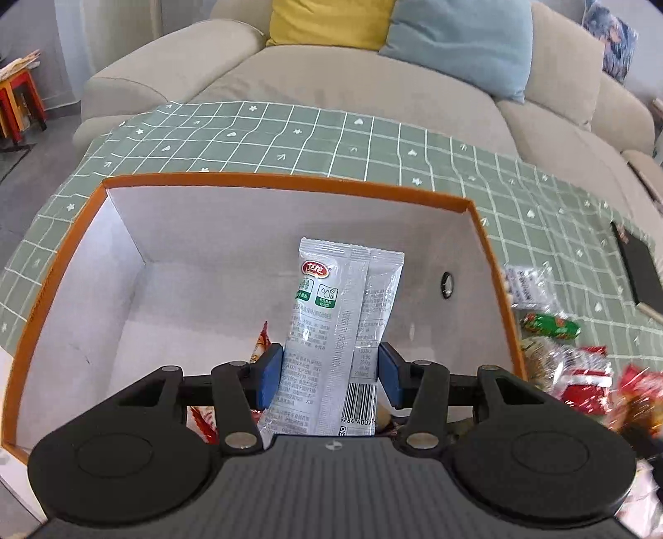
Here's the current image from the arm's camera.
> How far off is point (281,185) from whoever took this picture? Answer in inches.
I'd say 8in.
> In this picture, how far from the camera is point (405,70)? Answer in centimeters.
The camera is 65cm from point (405,70).
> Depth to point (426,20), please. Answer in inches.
24in or so.
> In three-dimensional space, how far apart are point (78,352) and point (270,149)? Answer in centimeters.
About 35cm, straight-line.
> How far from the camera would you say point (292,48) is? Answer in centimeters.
The camera is 70cm from point (292,48).
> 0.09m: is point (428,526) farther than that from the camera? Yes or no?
no
